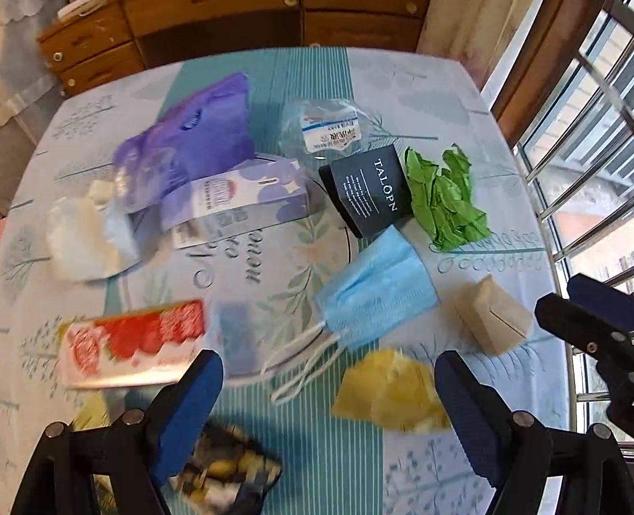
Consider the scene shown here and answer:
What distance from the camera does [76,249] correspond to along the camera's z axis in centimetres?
19.2

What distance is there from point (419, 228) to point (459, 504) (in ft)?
0.76

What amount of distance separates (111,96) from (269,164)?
32.7cm

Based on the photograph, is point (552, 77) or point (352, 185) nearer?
point (352, 185)

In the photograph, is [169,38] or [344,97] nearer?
[344,97]

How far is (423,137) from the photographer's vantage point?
11.31 inches

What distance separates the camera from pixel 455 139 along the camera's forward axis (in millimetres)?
289

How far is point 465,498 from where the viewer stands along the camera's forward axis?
0.533 ft

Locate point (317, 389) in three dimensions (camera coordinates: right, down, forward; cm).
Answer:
(0.0, 9.1, 19.9)

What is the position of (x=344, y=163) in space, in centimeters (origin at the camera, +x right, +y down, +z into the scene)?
(1.9, -6.7, 21.1)

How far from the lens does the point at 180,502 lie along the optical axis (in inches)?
6.31

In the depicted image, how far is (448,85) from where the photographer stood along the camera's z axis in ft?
1.08

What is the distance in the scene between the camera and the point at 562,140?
51.9 cm

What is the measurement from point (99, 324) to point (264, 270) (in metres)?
0.13

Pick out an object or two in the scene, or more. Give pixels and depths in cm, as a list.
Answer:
- white wad (76,240): 19.0 cm
- purple bag (196,135): 23.0 cm
- tan box (491,315): 19.6 cm
- blue face mask (376,295): 20.7 cm
- yellow crumple (391,393): 15.9 cm
- dark patterned wrapper (231,475): 13.1 cm

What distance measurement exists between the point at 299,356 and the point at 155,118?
306mm

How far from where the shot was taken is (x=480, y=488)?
0.17 m

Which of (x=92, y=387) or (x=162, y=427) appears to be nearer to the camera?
(x=162, y=427)
